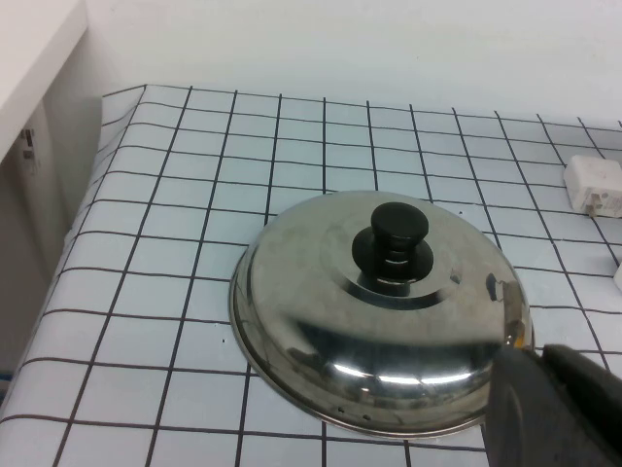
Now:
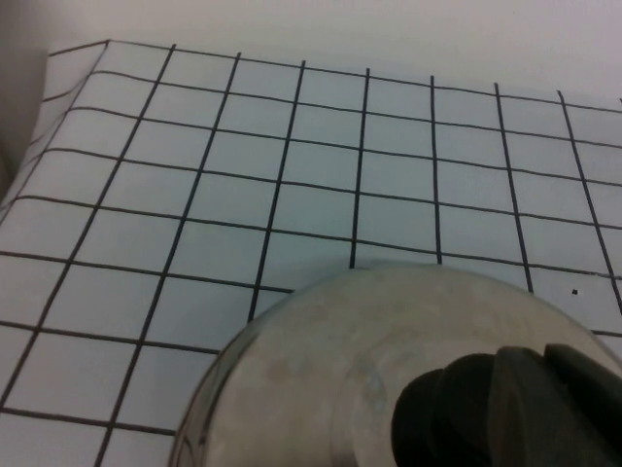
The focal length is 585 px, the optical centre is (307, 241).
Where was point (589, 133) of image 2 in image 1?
[472, 131]
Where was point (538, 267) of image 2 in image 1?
[439, 201]
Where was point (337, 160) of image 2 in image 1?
[309, 148]
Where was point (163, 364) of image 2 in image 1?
[219, 251]
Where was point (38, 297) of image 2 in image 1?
[138, 222]
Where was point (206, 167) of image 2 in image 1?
[225, 154]
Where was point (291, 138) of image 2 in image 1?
[277, 137]
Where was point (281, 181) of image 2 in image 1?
[274, 160]
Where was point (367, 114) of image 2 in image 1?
[326, 123]
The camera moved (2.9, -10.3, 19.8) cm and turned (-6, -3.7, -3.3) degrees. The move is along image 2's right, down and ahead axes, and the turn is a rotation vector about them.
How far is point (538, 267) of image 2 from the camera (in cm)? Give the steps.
Same point in image 1: (439, 201)
Lens distortion: small
Without the rotation = (439, 201) rotated by (6, 3.7, 3.3) degrees = (485, 147)
Disparity in y = 147 - 267 = -120 px
Pixels from centre = 147 - 241 = -94 px
Depth = (focal length * move down - pixels from centre * move ahead) / disparity = (585 * (-10.3) - (-94) * 19.8) / (-120) = (-6025.5 - (-1861.2)) / (-120) = -4164.3 / (-120) = 34.7 cm
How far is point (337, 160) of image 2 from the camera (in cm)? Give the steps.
Same point in image 1: (309, 148)
Lens distortion: small
Without the rotation = (309, 148) rotated by (6, 3.7, 3.3) degrees = (355, 85)
Disparity in y = 85 - 160 = -75 px
Pixels from centre = 85 - 241 = -156 px
Depth = (focal length * move down - pixels from centre * move ahead) / disparity = (585 * (-10.3) - (-156) * 19.8) / (-75) = (-6025.5 - (-3088.8)) / (-75) = -2936.7 / (-75) = 39.2 cm
